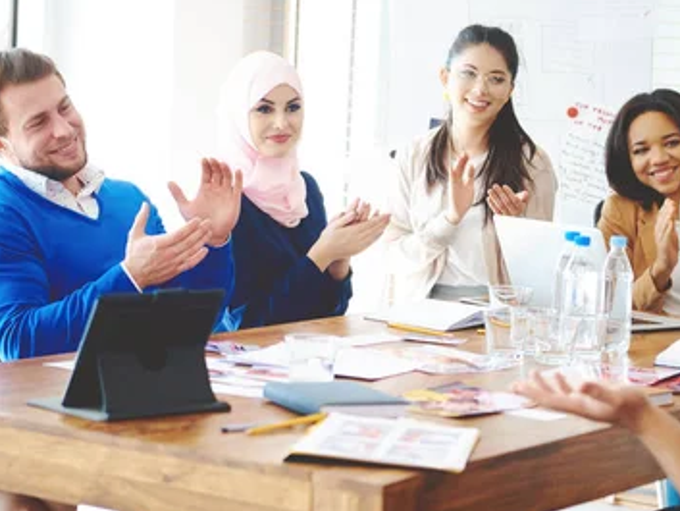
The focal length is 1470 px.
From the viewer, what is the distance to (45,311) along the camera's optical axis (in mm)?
2669

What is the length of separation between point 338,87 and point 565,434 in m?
3.33

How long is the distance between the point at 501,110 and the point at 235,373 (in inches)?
71.6

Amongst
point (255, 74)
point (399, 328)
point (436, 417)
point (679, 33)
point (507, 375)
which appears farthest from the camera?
point (679, 33)

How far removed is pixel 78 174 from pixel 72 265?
0.20m

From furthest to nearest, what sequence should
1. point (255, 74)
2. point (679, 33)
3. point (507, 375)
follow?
point (679, 33), point (255, 74), point (507, 375)

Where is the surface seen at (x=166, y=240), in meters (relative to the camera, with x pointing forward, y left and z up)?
(2.65, 0.31, 0.03)

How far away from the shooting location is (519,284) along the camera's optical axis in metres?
3.03

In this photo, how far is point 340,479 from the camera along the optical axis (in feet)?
5.52

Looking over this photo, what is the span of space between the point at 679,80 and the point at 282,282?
6.54 ft

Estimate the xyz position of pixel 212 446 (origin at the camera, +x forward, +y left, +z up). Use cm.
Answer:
(183, 16, -24)

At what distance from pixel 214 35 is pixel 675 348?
2638 millimetres

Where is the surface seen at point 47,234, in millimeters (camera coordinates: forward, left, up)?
(2821, 562, 41)

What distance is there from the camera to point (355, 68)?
17.0ft

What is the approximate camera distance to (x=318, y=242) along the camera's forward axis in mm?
3313

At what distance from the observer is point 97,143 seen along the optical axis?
4922 mm

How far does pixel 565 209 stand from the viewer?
466 cm

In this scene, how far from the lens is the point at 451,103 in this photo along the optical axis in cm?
400

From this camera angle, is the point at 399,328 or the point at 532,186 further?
the point at 532,186

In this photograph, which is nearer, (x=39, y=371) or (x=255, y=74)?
(x=39, y=371)

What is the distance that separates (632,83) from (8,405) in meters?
3.00

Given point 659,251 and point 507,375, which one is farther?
point 659,251

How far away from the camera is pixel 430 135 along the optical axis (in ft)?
13.0
